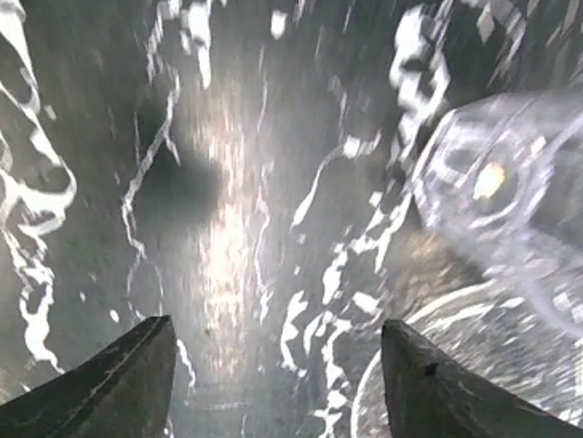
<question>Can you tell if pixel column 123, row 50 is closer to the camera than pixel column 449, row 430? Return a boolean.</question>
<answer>false</answer>
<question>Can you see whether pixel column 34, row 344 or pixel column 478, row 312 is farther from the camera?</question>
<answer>pixel column 478, row 312</answer>
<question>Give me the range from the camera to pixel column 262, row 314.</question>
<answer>270mm</answer>
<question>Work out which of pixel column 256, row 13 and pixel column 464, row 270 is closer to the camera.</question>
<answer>pixel column 256, row 13</answer>
